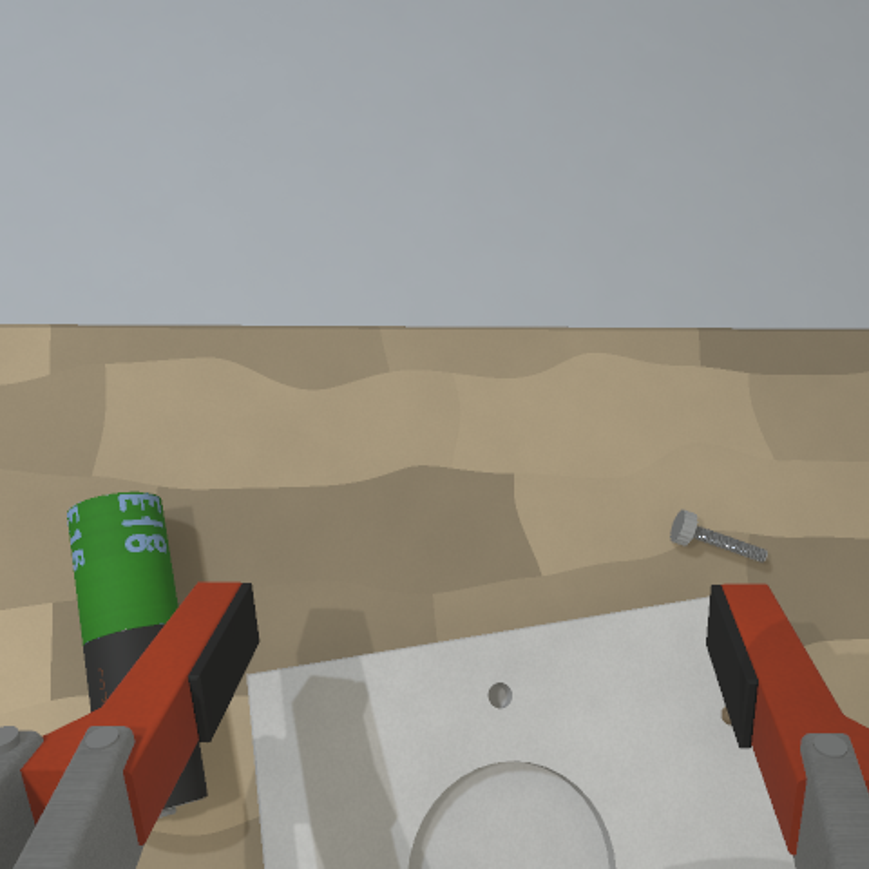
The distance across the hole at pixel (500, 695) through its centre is 0.6 cm.
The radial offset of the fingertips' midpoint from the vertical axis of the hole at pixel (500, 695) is 1.8 cm.
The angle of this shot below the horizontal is 68°.
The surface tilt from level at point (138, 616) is 17°.
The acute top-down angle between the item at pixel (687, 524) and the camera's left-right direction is 18°.
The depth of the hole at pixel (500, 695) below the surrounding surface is 0.7 cm.
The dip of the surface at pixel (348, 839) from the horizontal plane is 0°.
